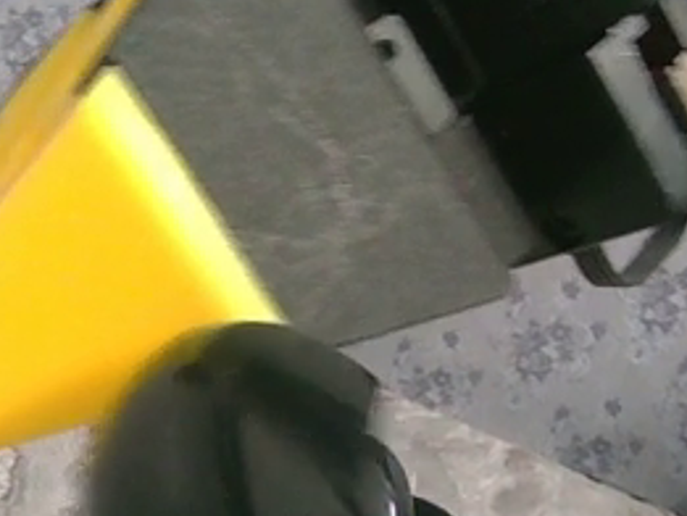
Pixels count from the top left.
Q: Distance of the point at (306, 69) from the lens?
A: 11.4 cm
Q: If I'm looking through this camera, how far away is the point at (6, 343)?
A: 10.2 cm
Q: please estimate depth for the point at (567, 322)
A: 68.2 cm
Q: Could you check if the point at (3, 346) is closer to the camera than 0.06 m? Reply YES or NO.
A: NO
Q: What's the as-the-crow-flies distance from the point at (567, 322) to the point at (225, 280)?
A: 60.3 cm
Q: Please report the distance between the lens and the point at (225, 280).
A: 10.1 cm
